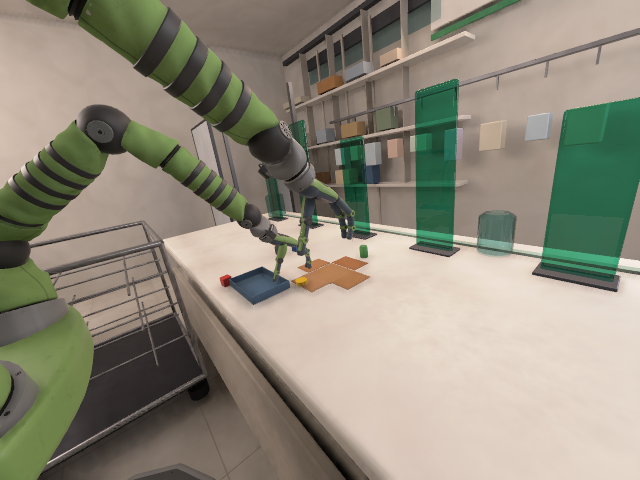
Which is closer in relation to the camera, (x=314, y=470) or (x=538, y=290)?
(x=314, y=470)

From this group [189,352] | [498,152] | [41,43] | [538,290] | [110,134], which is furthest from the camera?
[41,43]

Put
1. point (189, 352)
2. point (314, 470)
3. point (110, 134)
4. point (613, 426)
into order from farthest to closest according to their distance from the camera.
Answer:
point (189, 352) > point (314, 470) > point (110, 134) > point (613, 426)

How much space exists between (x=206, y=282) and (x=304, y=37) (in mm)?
4120

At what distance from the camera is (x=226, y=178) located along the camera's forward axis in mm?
3999

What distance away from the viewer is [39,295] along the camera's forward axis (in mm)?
584

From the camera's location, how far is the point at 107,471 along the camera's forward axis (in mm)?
1185

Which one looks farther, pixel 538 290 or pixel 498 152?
pixel 498 152

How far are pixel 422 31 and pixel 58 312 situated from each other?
3.392 meters

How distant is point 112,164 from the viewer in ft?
10.217

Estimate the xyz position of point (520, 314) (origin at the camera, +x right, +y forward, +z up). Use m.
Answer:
(0.509, 0.637, -0.189)

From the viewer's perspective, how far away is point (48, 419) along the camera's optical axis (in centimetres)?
36.8

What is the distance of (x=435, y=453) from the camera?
1.225ft

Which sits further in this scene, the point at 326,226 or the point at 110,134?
the point at 326,226

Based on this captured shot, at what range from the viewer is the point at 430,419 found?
0.421 m

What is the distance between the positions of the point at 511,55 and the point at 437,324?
257.9 centimetres

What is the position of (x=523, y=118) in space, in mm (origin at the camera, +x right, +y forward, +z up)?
(1717, 2116, 1025)

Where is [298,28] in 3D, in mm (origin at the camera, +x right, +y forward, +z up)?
(-294, 3427, 2891)

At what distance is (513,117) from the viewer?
7.099ft

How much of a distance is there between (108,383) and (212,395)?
0.621 meters

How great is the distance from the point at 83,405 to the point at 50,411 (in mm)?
1484

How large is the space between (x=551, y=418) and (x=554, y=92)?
2542 millimetres

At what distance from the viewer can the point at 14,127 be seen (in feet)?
8.499
